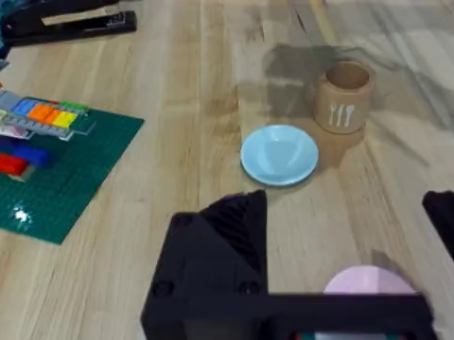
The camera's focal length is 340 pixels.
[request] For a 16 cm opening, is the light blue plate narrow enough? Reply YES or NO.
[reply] YES.
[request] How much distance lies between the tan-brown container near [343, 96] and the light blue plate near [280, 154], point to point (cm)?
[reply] 8.6 cm.
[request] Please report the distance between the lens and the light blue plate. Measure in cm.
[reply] 36.0 cm.
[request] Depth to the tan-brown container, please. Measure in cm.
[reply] 33.9 cm.
